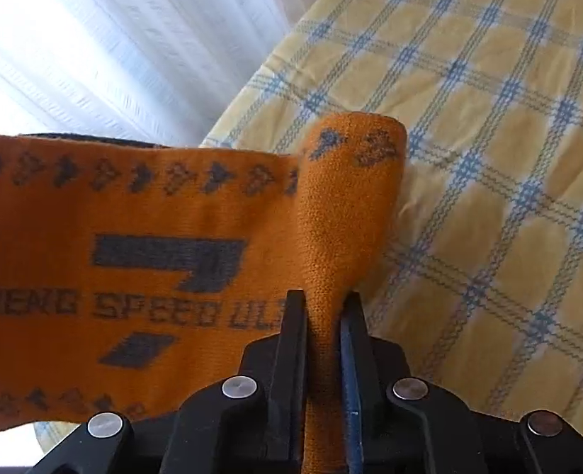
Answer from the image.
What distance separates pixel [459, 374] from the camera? 14.7 centimeters.
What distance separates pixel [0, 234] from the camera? 13.4 centimeters.
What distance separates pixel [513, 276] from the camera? 15.2 centimeters.
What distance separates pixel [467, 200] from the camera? 16.9 centimeters.
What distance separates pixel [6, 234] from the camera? 13.5 centimeters.
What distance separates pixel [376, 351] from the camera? 9.7 centimeters.
